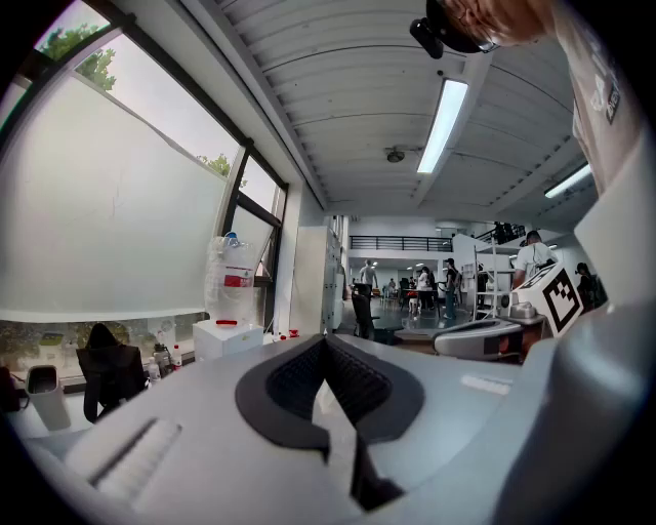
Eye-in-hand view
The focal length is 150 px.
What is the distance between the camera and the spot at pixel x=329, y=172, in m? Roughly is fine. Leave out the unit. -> 2.34
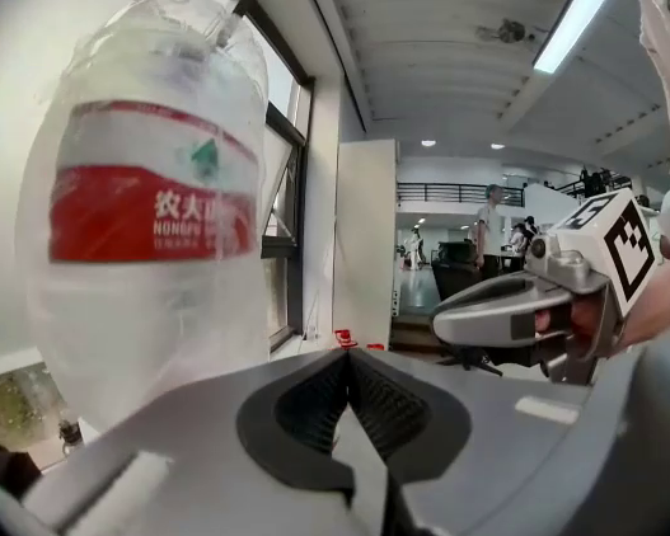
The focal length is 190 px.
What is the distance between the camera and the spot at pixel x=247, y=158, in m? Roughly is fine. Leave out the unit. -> 0.15
